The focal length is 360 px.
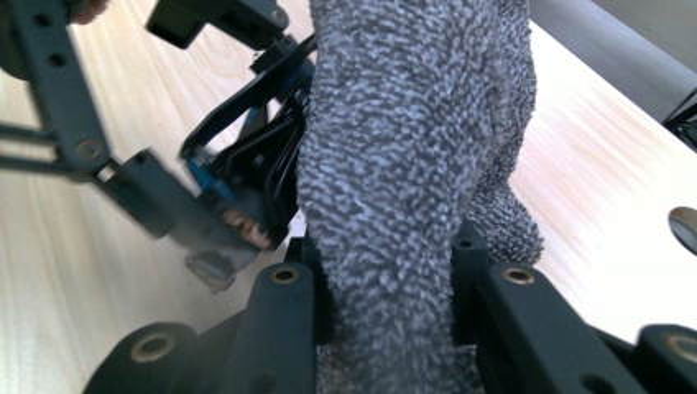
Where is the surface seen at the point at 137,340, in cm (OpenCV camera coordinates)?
(-3.5, 2.4, 5.9)

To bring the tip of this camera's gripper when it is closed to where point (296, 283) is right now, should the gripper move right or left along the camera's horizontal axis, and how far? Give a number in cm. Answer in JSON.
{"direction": "left", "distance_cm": 1.9}

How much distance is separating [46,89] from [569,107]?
0.403 meters

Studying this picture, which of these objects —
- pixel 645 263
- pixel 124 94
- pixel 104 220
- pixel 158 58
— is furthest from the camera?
pixel 158 58

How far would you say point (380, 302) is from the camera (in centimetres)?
7.0

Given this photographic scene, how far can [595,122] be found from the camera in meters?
0.348

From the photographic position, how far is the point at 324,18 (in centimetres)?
7.9

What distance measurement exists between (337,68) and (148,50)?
324 millimetres

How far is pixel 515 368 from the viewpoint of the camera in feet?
0.202

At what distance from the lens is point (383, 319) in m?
0.070

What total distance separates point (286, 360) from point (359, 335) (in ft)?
0.081

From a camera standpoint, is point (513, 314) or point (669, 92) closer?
point (513, 314)

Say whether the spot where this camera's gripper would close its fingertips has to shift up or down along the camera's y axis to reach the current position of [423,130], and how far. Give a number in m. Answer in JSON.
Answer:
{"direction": "up", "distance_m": 0.020}

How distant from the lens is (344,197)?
0.240ft

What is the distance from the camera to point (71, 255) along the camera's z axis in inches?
8.85

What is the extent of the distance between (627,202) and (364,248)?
1.074 ft

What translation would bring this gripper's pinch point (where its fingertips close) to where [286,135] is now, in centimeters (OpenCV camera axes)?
(-3.3, -3.0, 2.7)

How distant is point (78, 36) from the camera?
1.059ft

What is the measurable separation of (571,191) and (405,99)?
288mm

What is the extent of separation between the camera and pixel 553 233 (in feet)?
0.902

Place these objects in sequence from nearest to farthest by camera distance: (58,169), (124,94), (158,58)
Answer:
(58,169), (124,94), (158,58)

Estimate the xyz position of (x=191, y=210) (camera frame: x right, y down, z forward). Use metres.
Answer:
(-0.046, 0.004, 0.105)

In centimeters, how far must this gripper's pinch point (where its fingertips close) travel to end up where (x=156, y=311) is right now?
17.2

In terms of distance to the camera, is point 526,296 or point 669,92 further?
point 669,92

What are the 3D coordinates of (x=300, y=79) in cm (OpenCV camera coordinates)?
(-2.0, -4.8, 14.7)

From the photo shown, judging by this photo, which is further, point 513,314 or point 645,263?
point 645,263
